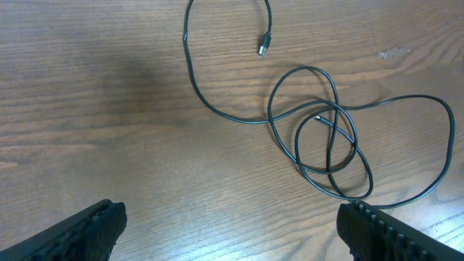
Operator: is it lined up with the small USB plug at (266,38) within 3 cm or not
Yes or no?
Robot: No
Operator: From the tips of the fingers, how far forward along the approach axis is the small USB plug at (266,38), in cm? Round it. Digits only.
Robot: 31
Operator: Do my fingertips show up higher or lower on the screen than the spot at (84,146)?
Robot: Lower
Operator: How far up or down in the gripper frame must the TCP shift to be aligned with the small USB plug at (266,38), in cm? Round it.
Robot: up: 4
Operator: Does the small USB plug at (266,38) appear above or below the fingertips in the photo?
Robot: Above
